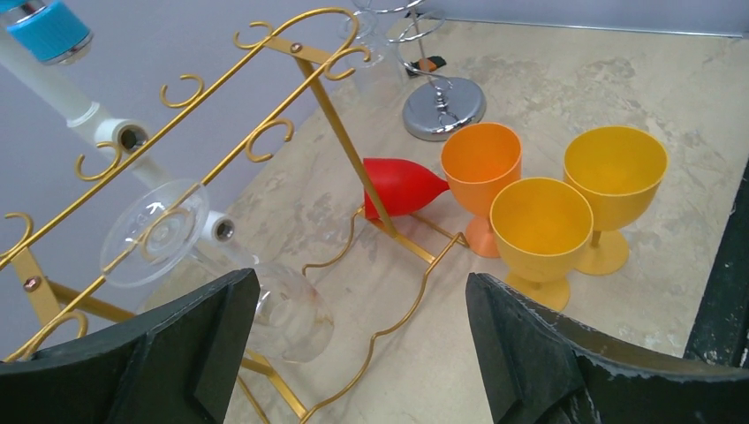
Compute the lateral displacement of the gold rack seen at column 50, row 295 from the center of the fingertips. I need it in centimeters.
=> left by 18.2
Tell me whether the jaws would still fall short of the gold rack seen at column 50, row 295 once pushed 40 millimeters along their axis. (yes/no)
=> no
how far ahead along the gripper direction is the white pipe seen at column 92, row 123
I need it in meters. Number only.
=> 0.212
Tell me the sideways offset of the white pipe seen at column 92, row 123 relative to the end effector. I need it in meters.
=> left by 0.255
